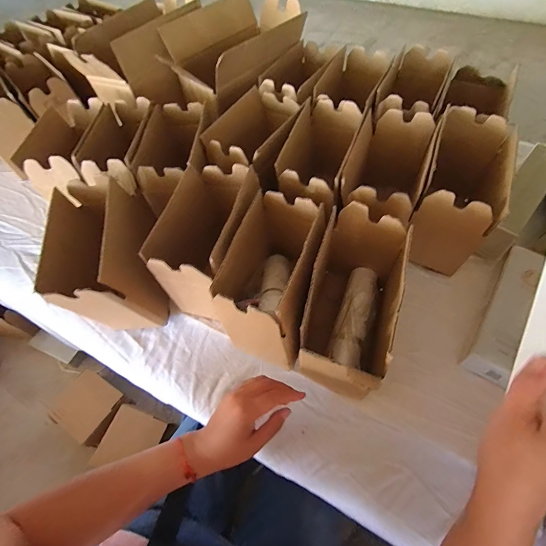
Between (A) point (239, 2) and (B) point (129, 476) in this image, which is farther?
(A) point (239, 2)

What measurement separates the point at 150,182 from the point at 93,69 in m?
0.337

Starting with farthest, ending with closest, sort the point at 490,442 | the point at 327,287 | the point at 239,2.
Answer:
the point at 239,2 > the point at 327,287 > the point at 490,442

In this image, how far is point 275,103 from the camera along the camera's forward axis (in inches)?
24.66

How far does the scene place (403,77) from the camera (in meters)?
0.692

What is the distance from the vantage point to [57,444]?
3.598ft

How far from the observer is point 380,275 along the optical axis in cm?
52.1

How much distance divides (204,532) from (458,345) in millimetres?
460

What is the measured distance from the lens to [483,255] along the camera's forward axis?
0.586 m

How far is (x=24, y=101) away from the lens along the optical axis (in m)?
0.729

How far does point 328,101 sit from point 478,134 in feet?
0.808

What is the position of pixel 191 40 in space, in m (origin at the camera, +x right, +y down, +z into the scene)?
(-0.178, -0.510, 0.721)

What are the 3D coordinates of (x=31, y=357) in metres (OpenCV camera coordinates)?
(-0.979, 0.343, 1.331)

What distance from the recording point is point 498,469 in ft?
0.823

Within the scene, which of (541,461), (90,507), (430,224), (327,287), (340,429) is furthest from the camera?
(327,287)

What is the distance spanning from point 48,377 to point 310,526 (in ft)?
4.053

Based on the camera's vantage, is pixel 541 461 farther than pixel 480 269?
No

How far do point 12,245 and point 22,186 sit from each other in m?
0.197

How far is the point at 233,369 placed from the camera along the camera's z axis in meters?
0.507

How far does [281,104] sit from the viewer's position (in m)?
0.624

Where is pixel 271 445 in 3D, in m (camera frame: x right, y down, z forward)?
(-0.002, 0.238, 0.454)

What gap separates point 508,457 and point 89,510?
0.397 m

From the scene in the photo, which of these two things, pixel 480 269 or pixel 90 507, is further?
pixel 480 269
